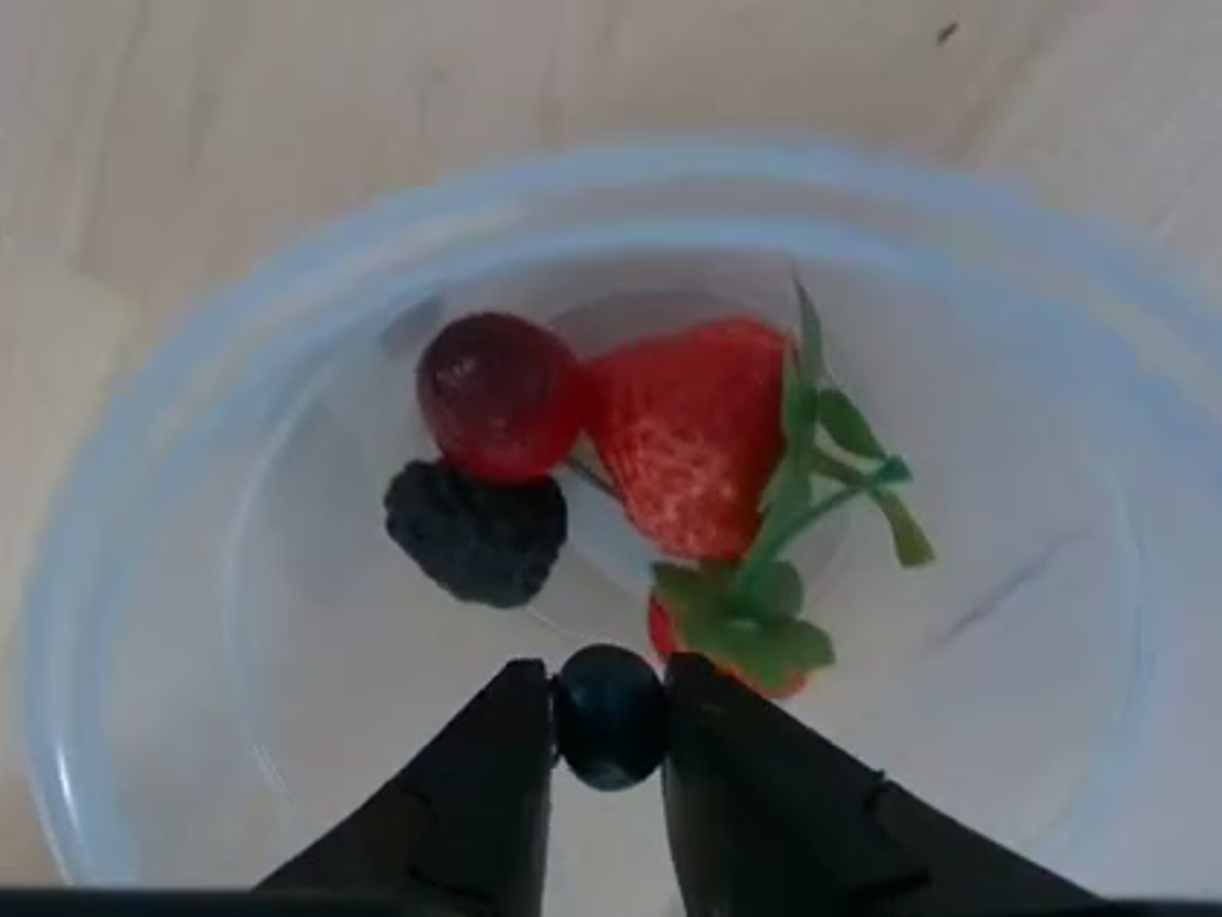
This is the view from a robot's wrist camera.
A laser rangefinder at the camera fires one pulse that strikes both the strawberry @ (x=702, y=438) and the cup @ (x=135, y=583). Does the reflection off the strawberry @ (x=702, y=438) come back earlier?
Yes
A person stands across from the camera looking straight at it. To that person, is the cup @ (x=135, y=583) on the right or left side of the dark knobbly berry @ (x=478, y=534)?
Right
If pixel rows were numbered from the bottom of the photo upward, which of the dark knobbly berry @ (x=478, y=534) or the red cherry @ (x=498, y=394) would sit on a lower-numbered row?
The dark knobbly berry
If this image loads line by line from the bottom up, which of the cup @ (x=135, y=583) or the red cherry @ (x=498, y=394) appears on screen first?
The cup
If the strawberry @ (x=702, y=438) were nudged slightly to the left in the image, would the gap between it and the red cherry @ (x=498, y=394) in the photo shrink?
Yes
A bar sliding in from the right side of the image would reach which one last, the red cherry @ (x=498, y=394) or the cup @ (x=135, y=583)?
The cup
